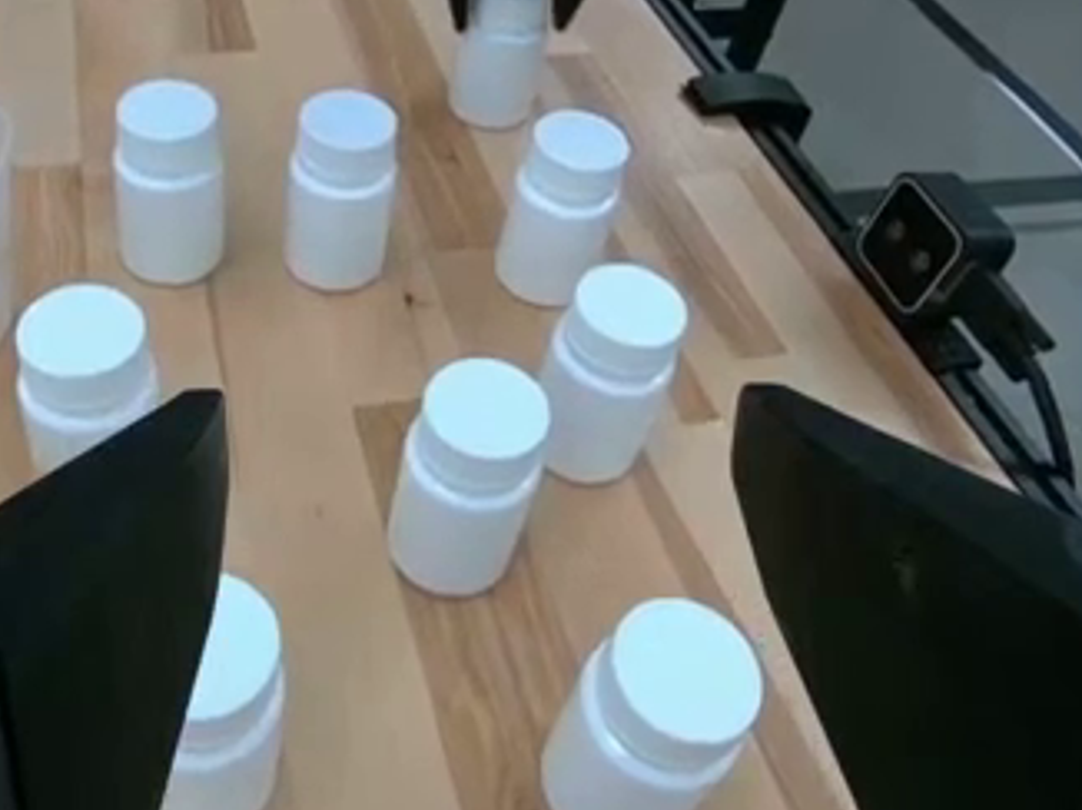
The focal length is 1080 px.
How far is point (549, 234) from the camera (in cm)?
40.6
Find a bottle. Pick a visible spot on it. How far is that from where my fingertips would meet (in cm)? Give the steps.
Where the fingertips would meet: at (495, 438), depth: about 11.0 cm
Bottle: at (658, 718), depth: about 23.9 cm
Ahead = object depth - fingertip depth = 23.9 - 11.0 = 12.9 cm
Right of the fingertips: about 4.9 cm
Down from the fingertips: about 8.6 cm
Distance = sqrt(ahead^2 + right^2 + down^2) = sqrt(12.9^2 + 4.9^2 + 8.6^2) = 16.3 cm
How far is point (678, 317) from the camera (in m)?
0.332
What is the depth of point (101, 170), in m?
0.460
